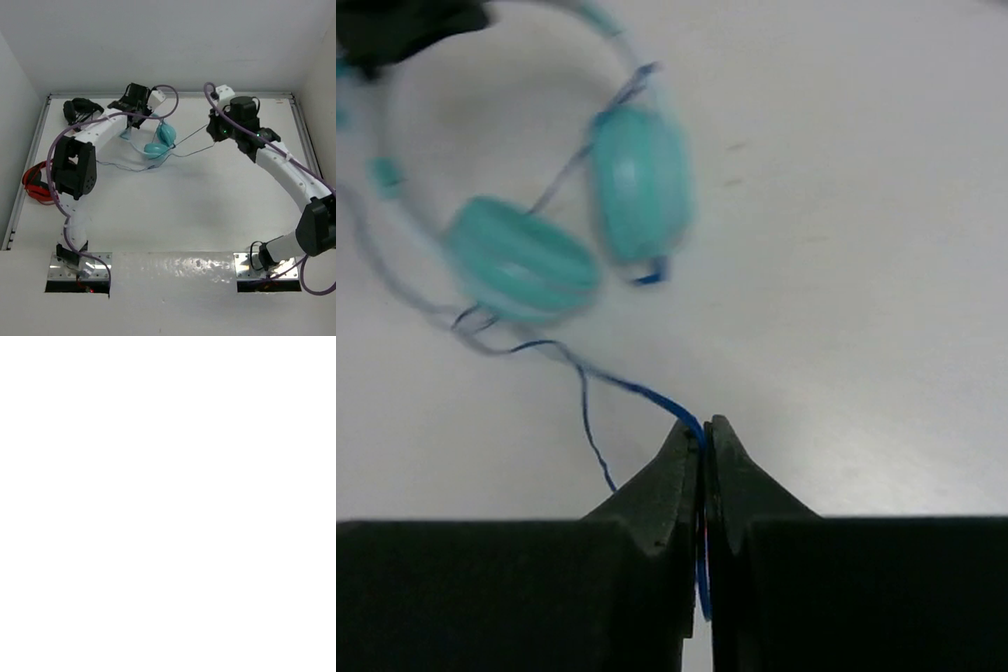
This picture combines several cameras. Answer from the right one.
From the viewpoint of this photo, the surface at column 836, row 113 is 15.1 inches away.
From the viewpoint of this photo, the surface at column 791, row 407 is 13.8 inches away.
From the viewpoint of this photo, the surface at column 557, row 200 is 15.8 inches away.
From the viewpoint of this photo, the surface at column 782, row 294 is 14.4 inches away.
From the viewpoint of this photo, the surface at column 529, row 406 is 14.8 inches away.
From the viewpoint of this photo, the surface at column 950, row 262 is 13.9 inches away.
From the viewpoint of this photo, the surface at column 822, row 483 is 13.3 inches away.
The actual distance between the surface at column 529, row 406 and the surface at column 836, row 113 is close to 11.6 inches.
